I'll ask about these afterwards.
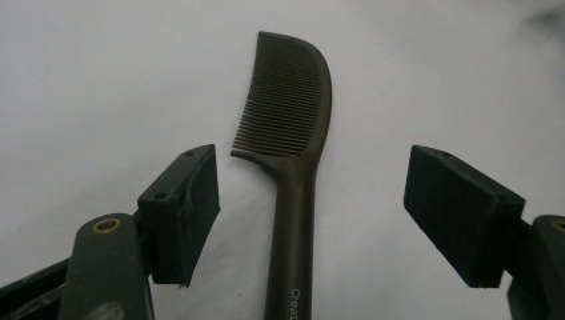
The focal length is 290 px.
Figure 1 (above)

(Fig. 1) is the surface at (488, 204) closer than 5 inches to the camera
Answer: Yes
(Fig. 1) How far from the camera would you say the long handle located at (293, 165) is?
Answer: 6.0 inches
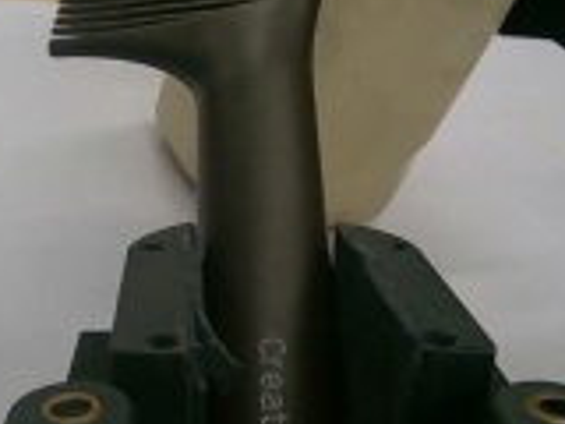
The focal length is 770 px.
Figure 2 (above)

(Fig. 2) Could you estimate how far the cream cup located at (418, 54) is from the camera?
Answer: 9.8 inches
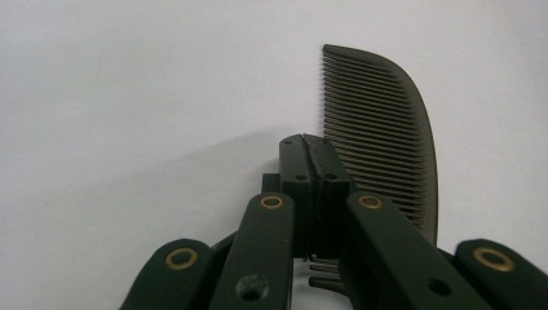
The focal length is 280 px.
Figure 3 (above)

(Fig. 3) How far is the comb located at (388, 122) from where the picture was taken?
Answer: 4.6 inches
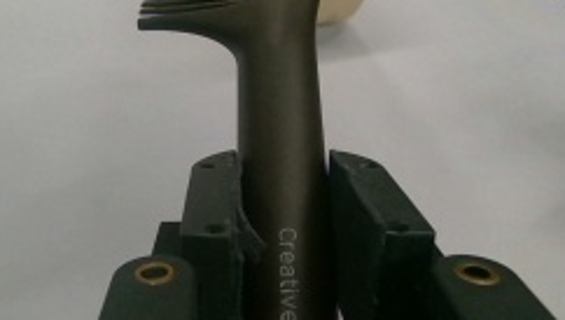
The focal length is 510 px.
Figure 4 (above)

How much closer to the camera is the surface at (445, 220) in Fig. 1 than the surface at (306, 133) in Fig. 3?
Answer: 1.1 inches
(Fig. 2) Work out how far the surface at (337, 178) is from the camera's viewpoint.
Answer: 10.8 inches
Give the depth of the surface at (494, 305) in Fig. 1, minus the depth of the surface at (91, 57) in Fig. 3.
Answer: 1.8 inches
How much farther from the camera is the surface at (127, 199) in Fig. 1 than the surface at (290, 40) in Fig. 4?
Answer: 1.0 inches
